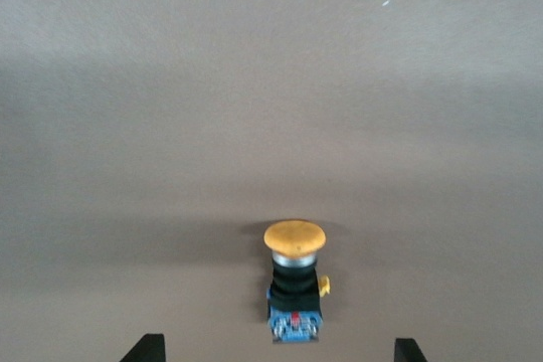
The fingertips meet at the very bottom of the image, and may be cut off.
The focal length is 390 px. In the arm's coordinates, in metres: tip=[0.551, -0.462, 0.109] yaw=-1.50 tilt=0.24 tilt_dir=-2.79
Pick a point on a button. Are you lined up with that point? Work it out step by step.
Button: at (296, 281)
Going straight down, the gripper lands at: (278, 270)
Offset right in the image ≈ 0.010 m
Offset up in the image ≈ -0.009 m
Image right, in the arm's axes = (cos(yaw), sin(yaw)) = (cos(-1.50), sin(-1.50)) = (0.071, -0.997)
Image up, in the arm's axes = (-sin(yaw), cos(yaw)) = (0.997, 0.071)
Move = offset right × image right + offset up × image up = 0.010 × (0.071, -0.997) + (-0.009) × (0.997, 0.071) = (-0.008, -0.011) m
Target = tip + move = (0.551, -0.462) + (-0.008, -0.011) = (0.543, -0.473) m
Distance to move = √((-0.008)² + (-0.011)²) = 0.014 m
Lined up (within 0.02 m)? 0.014 < 0.02, so yes
